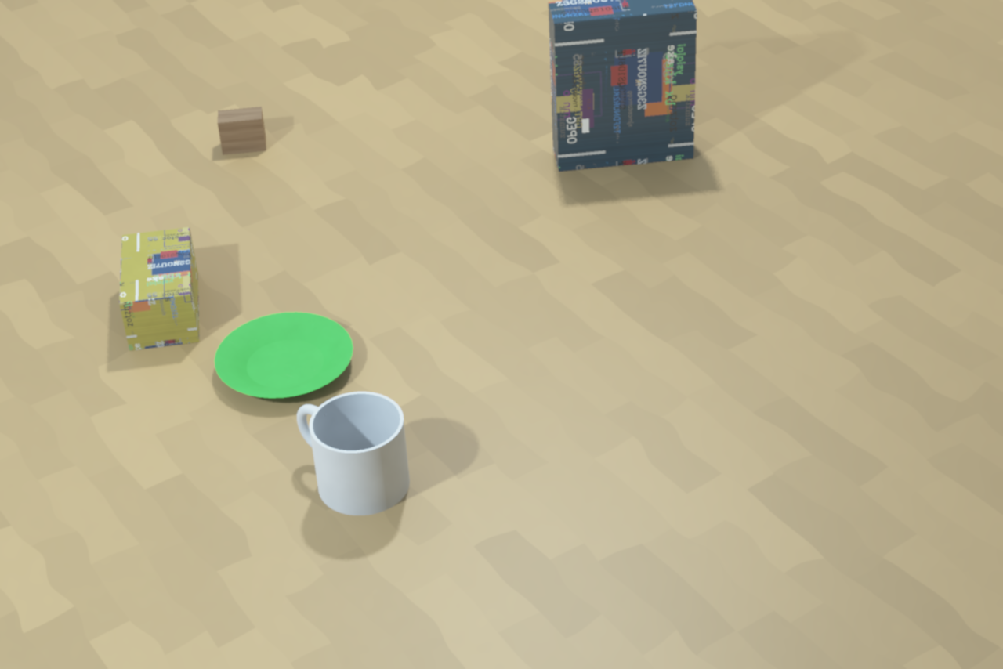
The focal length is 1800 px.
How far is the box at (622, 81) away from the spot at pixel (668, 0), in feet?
My estimate is 0.4 ft.

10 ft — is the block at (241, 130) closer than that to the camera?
Yes.

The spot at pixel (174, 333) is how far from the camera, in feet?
About 6.5 ft.

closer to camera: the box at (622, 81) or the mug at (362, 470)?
The mug is closest.

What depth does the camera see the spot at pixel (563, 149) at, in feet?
7.2 ft or so.

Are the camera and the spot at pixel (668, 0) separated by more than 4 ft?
Yes.

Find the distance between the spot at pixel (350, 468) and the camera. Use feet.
Maybe 5.6 ft.

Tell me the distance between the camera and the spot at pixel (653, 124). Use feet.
About 7.2 ft.

